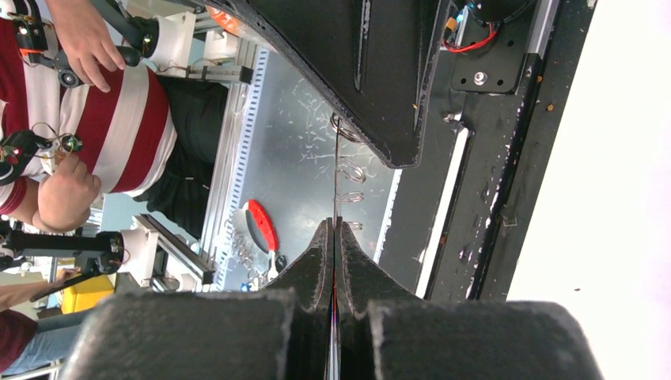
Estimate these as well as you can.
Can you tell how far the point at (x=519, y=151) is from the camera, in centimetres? 35.0 centimetres
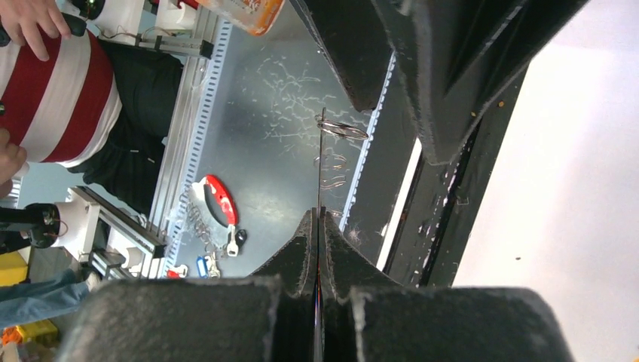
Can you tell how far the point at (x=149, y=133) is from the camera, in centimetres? 80.5 centimetres
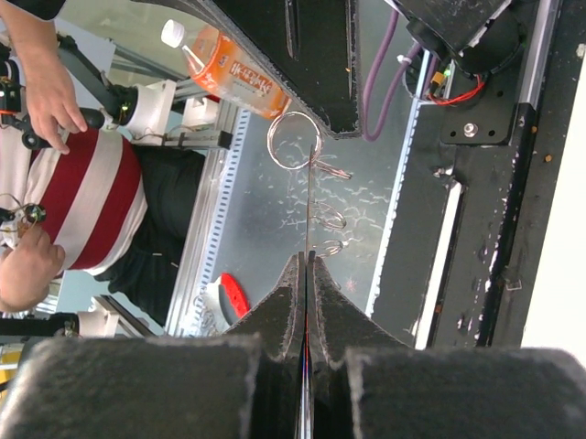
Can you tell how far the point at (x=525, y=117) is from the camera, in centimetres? 35.9 centimetres
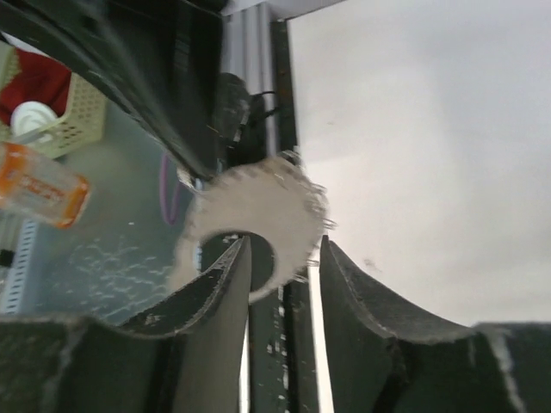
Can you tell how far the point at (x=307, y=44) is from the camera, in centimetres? 59.9 centimetres
